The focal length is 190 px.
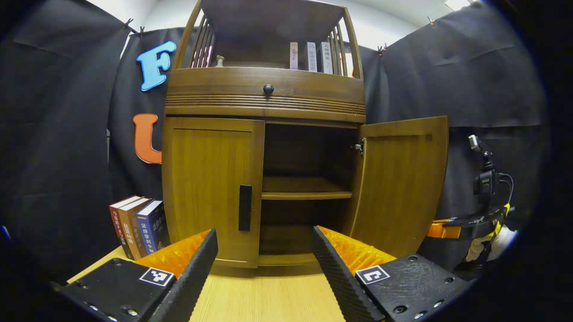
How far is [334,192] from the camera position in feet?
1.713

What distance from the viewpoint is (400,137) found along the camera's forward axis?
0.345m

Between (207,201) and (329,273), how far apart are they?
1.383ft

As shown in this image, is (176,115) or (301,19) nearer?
(176,115)

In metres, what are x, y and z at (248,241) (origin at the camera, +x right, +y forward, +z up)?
(-0.102, 0.484, -0.262)

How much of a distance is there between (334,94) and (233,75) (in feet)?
0.891

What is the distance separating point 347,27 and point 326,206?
0.763 metres

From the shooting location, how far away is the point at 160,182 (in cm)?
81.3

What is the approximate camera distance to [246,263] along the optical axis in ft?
1.632

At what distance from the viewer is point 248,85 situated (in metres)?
0.430

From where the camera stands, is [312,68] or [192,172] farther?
[312,68]

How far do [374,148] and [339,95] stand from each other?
0.594 ft

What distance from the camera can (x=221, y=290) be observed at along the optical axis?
0.423m

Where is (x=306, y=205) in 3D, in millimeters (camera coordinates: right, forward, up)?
(95, 858, -238)

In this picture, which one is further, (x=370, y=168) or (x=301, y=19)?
(x=301, y=19)

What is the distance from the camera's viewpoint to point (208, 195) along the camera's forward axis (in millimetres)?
451

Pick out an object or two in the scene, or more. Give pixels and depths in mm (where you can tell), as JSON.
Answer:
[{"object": "table", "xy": [259, 311]}, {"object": "shoe cabinet", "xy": [264, 104], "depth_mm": 440}, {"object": "books", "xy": [143, 225], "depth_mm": 412}]

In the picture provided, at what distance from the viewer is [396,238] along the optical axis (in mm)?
327
